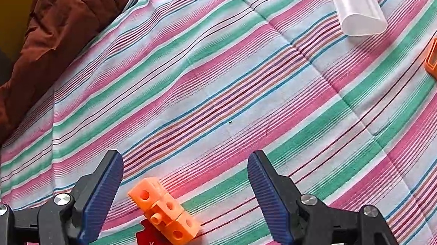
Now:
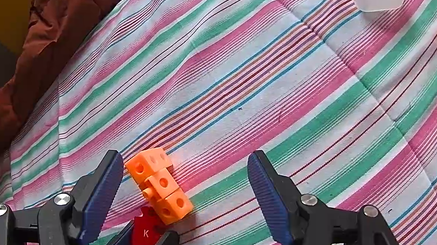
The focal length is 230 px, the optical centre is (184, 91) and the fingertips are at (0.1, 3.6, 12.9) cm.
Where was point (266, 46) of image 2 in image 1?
[257, 66]
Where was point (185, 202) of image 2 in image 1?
[177, 206]
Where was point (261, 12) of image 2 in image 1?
[253, 34]
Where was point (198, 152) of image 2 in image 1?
[189, 162]
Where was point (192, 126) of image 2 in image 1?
[185, 137]
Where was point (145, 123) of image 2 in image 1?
[140, 133]
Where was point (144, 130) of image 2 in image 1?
[138, 140]
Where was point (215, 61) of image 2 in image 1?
[208, 78]
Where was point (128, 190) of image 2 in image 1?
[123, 194]
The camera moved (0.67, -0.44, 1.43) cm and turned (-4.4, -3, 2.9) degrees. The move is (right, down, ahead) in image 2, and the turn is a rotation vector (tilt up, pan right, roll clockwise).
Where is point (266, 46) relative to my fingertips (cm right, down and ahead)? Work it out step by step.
Same point in image 1: (257, 66)
Lens distortion: small
Corrected for the turn = (257, 66) rotated by (4.4, 3, -2.9) degrees = (270, 43)
Disparity in x = 270 - 266 = 4 px, too small to triangulate
Depth ≈ 19.1 cm
Right of the camera ≈ 7.2 cm
Down from the camera ≈ -3.9 cm
Offset = (right, down, depth) - fingertips = (7.2, -3.9, 19.1) - (0.1, 3.6, 12.9) = (7.1, -7.5, 6.2) cm
Between the fingers? no
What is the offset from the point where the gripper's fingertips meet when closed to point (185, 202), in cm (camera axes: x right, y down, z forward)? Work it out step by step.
Same point in image 1: (177, 206)
Lens distortion: too large to triangulate
Depth ≈ 15.6 cm
Right of the camera ≈ 0.0 cm
Down from the camera ≈ 8.2 cm
Offset = (right, down, depth) - fingertips = (0.0, 8.2, 15.6) - (0.1, 3.6, 12.9) = (-0.1, 4.6, 2.7) cm
Between the fingers? no
